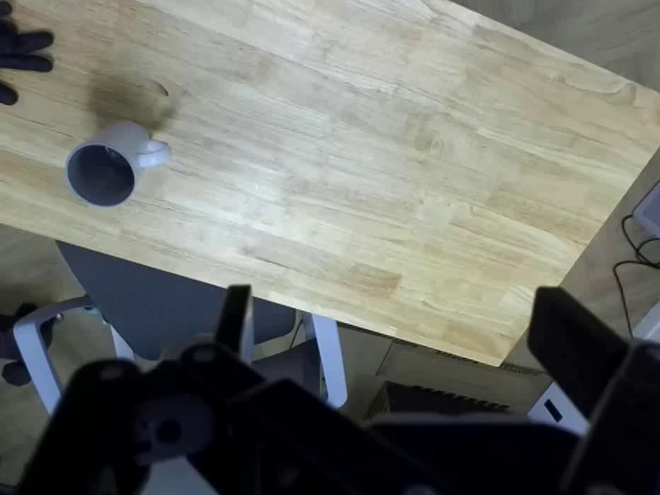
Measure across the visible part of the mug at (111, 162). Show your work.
True size ≈ 12.8 cm
Endpoints: (77, 195), (146, 130)
Size in the image = √((146 − 77)² + (195 − 130)²) = 95 px
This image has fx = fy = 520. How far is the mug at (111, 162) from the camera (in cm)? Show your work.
Depth = focal length × true size / size in the image = 520 × 12.8 / 95 = 70.1 cm
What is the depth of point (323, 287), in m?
0.865
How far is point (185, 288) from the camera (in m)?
1.139
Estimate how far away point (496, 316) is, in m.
0.904
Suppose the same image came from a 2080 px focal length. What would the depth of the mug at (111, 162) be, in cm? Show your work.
Depth = focal length × true size / size in the image = 2080 × 12.8 / 95 = 280.3 cm
